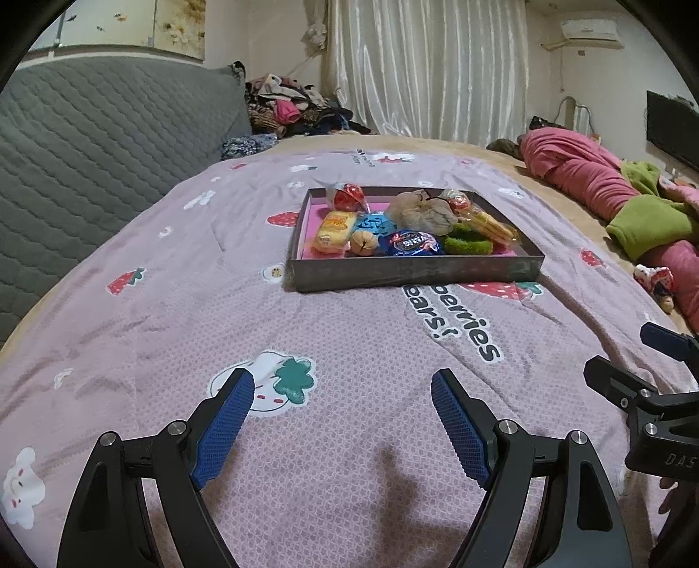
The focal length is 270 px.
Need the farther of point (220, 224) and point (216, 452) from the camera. point (220, 224)
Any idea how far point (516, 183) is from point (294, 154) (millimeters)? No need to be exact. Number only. 698
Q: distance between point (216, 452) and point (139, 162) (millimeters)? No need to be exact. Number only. 831
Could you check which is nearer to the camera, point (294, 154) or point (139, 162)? point (139, 162)
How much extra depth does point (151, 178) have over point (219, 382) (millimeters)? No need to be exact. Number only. 414
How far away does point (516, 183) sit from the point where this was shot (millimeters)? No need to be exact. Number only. 597
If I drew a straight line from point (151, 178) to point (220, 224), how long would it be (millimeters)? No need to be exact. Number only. 484
